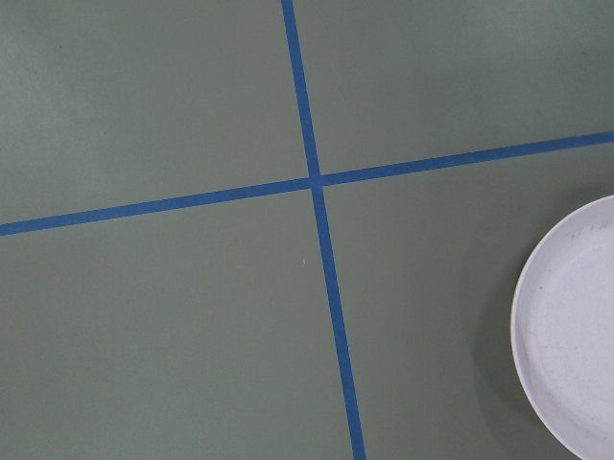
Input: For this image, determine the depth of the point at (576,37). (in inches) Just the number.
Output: 15.6
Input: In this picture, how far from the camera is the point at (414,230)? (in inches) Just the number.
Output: 15.1
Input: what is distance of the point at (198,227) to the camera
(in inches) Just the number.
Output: 15.0
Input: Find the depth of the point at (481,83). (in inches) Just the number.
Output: 15.5
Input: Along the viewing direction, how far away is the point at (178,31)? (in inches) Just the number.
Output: 15.5
